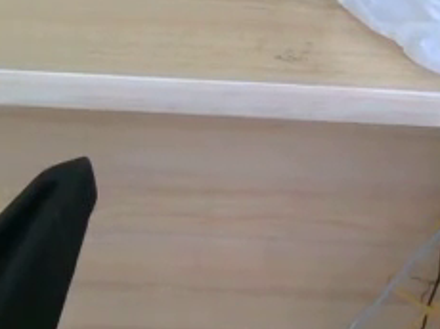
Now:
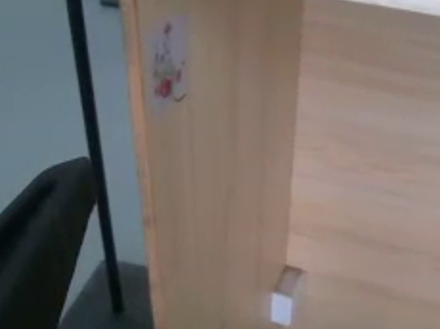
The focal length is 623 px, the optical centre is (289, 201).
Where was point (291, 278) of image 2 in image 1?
out of view
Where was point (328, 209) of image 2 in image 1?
hidden
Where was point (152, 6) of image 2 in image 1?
out of view
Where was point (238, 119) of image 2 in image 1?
out of view
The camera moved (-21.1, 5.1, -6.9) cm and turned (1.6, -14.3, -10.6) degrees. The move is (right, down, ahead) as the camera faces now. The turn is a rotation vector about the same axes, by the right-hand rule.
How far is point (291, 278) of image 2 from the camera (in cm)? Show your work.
Same point in image 1: out of view, so can't triangulate
Estimated depth: about 112.5 cm
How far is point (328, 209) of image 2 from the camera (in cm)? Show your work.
Same point in image 1: hidden, so can't triangulate
Estimated depth: about 107.1 cm
